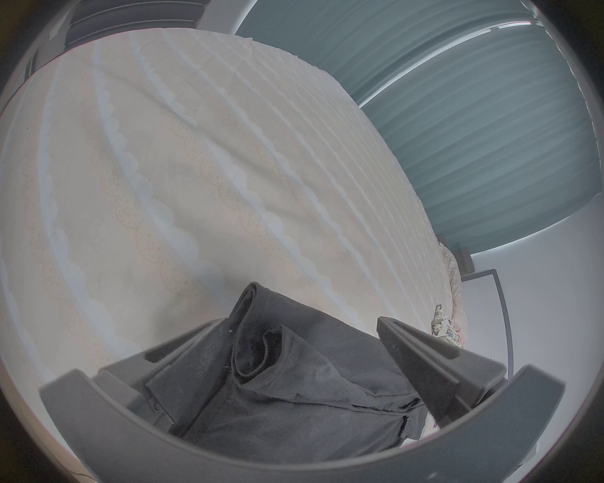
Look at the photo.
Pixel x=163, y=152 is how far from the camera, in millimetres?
104 mm

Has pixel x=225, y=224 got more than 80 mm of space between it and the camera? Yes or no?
Yes

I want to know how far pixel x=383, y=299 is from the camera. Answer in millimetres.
257 mm

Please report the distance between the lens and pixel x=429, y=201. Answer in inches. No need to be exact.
49 in

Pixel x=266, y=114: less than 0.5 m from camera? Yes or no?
Yes

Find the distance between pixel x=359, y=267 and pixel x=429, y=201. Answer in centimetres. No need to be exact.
154 cm

